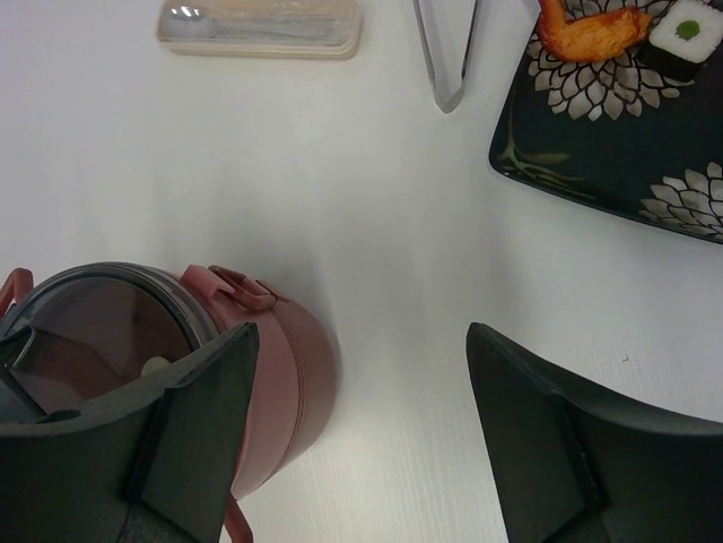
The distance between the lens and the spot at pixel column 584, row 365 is 12.5 inches.
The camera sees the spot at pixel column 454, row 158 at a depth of 14.1 inches.
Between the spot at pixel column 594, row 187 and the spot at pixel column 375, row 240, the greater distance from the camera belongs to the spot at pixel column 375, row 240.
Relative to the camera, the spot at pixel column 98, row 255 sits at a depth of 17.2 inches.
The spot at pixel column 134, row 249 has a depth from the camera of 16.8 inches.
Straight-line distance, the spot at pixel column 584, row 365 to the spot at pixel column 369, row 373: 6.3 inches.
